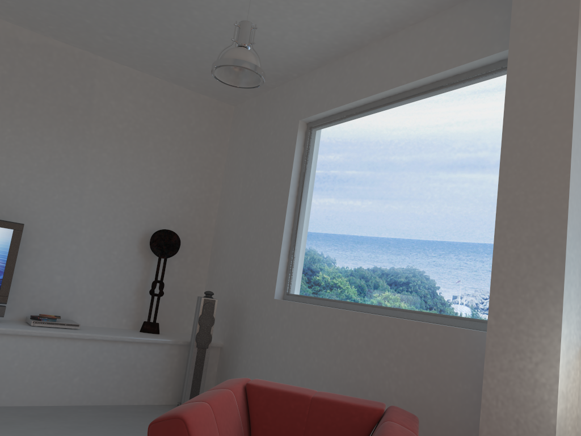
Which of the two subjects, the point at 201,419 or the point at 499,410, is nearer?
the point at 201,419

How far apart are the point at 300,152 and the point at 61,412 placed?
3.20m

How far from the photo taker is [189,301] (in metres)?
5.92

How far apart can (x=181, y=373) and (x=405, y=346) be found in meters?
2.70

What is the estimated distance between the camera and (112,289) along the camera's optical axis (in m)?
5.41

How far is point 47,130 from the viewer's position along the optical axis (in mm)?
5108

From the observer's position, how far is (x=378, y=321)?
3.68m

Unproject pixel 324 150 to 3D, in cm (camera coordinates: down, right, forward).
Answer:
(-66, 33, 487)

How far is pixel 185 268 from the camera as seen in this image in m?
5.90

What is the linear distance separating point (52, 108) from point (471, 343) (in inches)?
178

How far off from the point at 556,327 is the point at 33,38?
5240mm

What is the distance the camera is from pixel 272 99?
5.64 metres

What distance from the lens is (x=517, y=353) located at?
2598 millimetres

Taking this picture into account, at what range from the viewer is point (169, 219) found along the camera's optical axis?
5818 mm

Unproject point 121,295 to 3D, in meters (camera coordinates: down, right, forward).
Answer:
(0.84, -1.83, 5.47)

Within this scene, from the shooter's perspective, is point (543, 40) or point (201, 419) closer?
point (201, 419)

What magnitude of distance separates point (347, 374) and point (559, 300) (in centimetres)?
180

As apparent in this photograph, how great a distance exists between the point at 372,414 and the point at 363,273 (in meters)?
1.56

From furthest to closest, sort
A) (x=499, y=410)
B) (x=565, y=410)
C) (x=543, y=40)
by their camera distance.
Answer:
(x=543, y=40) → (x=499, y=410) → (x=565, y=410)

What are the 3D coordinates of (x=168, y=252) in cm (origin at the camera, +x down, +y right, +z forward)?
(38, -134, 553)

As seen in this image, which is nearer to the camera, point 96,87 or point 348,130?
point 348,130

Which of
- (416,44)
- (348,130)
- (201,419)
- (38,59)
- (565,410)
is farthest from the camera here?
(38,59)

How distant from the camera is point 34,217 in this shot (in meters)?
5.00
